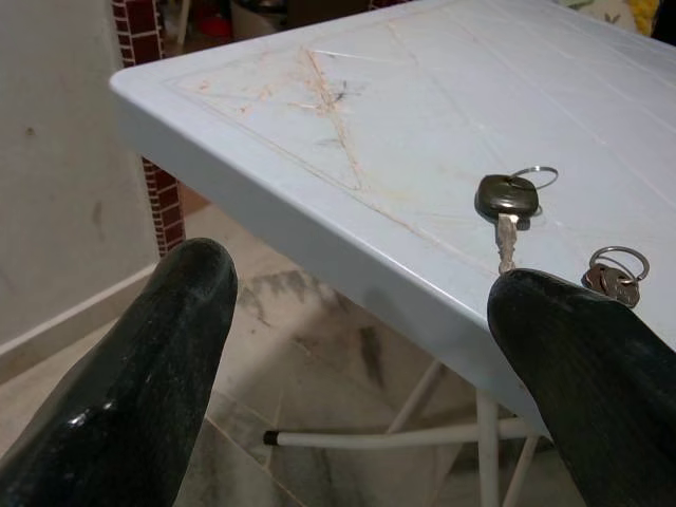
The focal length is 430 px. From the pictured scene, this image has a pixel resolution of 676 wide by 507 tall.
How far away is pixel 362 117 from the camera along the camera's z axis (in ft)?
1.03

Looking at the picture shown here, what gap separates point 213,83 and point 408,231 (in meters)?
0.19

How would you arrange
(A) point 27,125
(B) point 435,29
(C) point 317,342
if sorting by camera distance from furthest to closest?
(C) point 317,342
(A) point 27,125
(B) point 435,29

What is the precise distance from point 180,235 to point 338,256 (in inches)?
32.44

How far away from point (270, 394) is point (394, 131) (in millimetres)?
726

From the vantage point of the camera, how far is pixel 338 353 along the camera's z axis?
0.98 metres

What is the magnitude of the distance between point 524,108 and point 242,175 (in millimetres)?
272

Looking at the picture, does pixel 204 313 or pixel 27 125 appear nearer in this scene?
pixel 204 313

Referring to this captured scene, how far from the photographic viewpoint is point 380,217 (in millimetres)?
235

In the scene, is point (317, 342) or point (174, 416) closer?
point (174, 416)

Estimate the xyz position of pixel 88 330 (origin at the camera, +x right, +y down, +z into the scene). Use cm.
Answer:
(-54.1, 16.4, 92.0)

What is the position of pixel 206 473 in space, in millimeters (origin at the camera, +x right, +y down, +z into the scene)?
(-249, 410, 798)

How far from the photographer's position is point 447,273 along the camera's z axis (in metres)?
0.21

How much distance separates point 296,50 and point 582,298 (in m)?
0.38

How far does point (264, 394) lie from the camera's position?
0.90 meters

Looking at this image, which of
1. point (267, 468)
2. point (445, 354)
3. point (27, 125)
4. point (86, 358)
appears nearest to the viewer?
point (86, 358)

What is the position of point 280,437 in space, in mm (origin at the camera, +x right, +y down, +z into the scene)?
(-114, 353, 822)

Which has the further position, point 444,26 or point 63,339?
point 63,339

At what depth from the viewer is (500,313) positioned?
100 millimetres

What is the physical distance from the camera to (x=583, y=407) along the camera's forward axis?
71 mm

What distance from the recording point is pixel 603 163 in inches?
12.96

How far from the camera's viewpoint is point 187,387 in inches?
2.81

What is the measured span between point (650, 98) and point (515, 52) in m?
0.15
